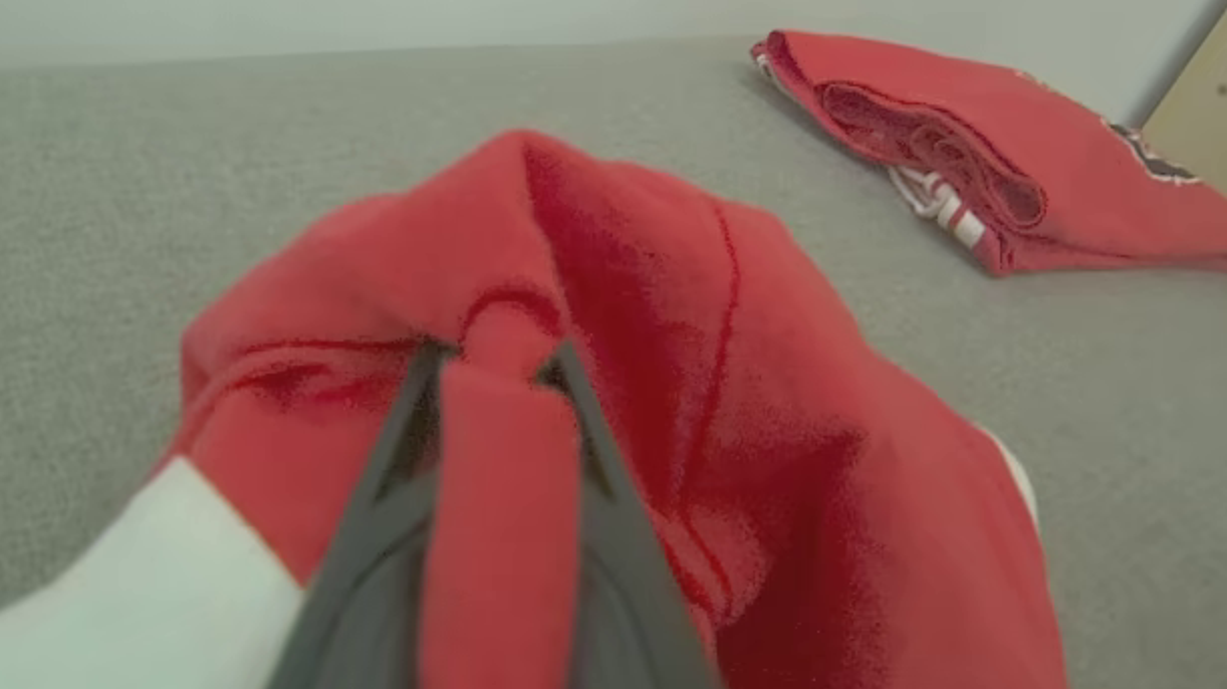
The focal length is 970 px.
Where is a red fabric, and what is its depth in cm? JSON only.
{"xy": [1083, 201], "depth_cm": 37.0}
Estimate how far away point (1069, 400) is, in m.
0.313
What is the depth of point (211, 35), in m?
0.510
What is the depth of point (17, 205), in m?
0.256
